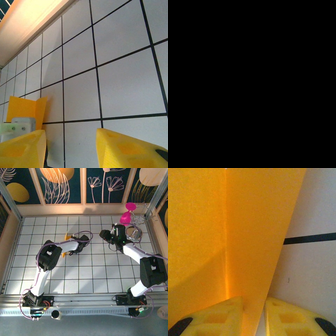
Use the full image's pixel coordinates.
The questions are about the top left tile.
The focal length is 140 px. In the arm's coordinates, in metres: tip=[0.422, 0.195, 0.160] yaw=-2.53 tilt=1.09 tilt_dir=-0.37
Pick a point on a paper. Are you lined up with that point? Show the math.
Paper: at (27, 108)
Going straight down, the gripper lands at: (148, 136)
Error right in the image ≈ -0.275 m
Error up in the image ≈ 0.077 m
Image right, in the arm's axes = (cos(yaw), sin(yaw)) = (cos(-2.53), sin(-2.53)) = (-0.819, -0.574)
Image up, in the arm's axes = (-sin(yaw), cos(yaw)) = (0.574, -0.819)
Move = error right × image right + error up × image up = -0.275 × (-0.819, -0.574) + 0.077 × (0.574, -0.819) = (0.269, 0.095) m
New position = tip + move = (0.422, 0.195) + (0.269, 0.095) = (0.691, 0.290) m
Length of the move = √(0.269² + 0.095²) = 0.285 m
Lined up (within 0.02 m)? 0.285 ≥ 0.02, so no
